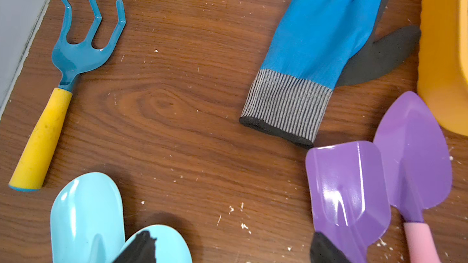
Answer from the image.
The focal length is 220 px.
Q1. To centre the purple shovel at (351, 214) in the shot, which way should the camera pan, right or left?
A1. right

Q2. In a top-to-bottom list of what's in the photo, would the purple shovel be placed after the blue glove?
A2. yes

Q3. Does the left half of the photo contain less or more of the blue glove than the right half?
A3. less

